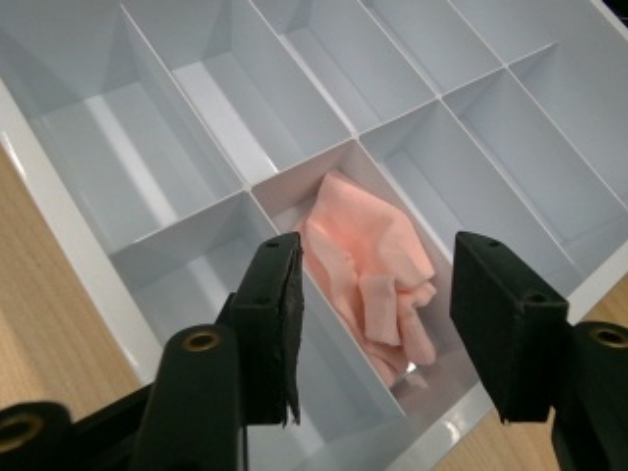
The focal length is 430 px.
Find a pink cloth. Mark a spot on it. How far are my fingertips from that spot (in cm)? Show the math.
Where the fingertips would meet: pixel (376, 260), depth ~ 11.2 cm
Pink cloth: pixel (367, 261), depth ~ 19.5 cm
Ahead = object depth - fingertip depth = 19.5 - 11.2 = 8.3 cm
Right of the fingertips ~ 0.3 cm
Down from the fingertips ~ 0.6 cm
Straight-line distance = sqrt(ahead**2 + right**2 + down**2) = sqrt(8.3**2 + 0.3**2 + 0.6**2) = 8.3 cm
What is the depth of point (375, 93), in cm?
26.6
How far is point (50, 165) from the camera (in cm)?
13.3
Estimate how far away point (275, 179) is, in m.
0.189
